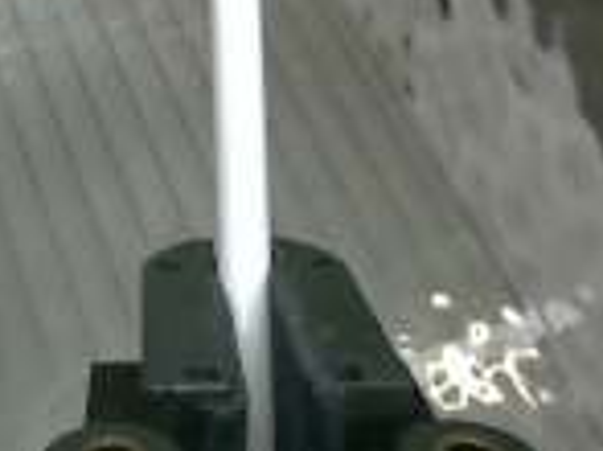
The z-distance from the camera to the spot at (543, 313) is 21.0 cm.
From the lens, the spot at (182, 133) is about 22.3 cm away.
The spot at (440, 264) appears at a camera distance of 21.7 cm.
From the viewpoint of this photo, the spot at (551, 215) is 19.9 cm away.
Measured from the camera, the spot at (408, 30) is 22.9 cm away.
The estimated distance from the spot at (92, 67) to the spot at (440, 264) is 10.1 cm.
